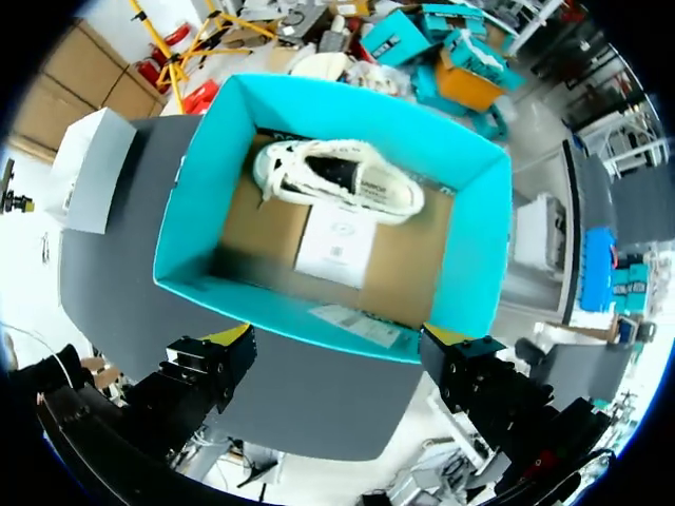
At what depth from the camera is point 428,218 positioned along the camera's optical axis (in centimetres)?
36.7

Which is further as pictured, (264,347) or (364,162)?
(264,347)

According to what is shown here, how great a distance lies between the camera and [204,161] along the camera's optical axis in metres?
0.235

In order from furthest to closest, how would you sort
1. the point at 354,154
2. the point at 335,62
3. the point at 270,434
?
the point at 335,62 → the point at 270,434 → the point at 354,154

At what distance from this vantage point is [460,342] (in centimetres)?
8.1

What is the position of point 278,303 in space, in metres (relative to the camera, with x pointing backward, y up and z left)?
(-0.279, -0.070, 0.076)

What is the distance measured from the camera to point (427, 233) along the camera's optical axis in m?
0.366

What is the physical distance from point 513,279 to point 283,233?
4.527ft

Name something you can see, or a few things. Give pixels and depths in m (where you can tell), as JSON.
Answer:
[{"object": "white card", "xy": [334, 245], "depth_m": 0.361}, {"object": "teal shoebox", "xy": [195, 238], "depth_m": 0.267}, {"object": "shoe", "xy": [338, 179]}]

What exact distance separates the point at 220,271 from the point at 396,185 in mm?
322

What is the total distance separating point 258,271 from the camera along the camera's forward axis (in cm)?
34.8

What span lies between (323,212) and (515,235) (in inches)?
57.30

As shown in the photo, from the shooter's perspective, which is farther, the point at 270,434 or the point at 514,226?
the point at 514,226

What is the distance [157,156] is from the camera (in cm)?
34.9

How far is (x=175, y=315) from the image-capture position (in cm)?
33.6

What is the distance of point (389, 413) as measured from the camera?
350 millimetres

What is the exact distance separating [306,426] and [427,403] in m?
1.158

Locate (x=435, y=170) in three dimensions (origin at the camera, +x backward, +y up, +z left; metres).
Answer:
(-0.325, 0.130, -0.160)
